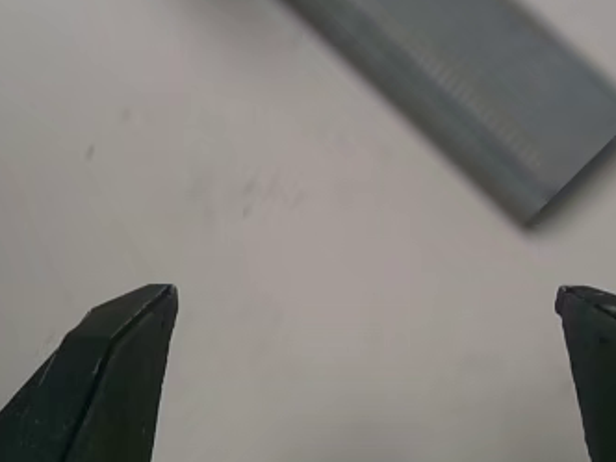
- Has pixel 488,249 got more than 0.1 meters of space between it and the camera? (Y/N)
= Y
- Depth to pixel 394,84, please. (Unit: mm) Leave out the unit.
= 274
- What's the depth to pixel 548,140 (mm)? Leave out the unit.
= 257
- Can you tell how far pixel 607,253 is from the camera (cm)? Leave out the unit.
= 26.5
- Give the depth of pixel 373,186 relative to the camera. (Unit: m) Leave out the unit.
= 0.269
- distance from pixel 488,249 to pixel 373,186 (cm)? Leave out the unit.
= 4.7
